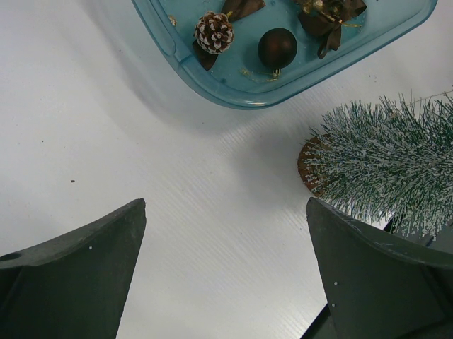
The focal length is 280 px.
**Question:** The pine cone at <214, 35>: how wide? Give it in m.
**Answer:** 0.042 m wide.

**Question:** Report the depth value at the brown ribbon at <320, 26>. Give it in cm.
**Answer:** Roughly 35.9 cm from the viewpoint.

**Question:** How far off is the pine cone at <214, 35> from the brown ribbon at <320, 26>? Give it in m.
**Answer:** 0.152 m

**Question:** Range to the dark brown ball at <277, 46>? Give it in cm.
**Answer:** Approximately 32.1 cm.

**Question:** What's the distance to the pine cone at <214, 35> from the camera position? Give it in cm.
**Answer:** It's 30.3 cm away.

